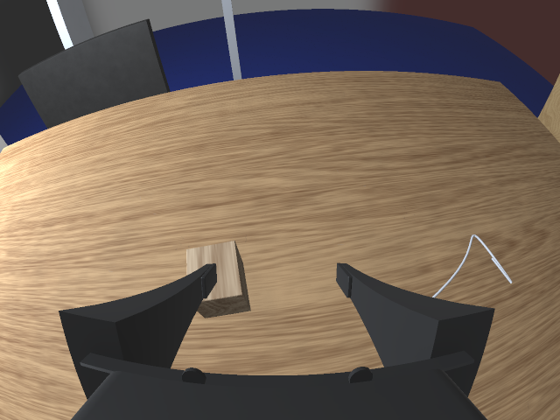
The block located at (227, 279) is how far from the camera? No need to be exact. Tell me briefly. Somewhere near 250 millimeters.
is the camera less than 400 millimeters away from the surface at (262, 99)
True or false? False
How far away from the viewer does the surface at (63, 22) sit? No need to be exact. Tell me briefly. Its depth is about 821 millimeters.
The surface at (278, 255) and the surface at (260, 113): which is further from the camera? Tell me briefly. The surface at (260, 113) is the farther one.
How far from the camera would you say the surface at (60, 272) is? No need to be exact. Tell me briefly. Approximately 312 millimeters.
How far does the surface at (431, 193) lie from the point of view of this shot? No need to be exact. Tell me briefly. 367 millimeters or so.
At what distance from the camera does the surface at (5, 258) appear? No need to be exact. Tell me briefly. 325 millimeters.
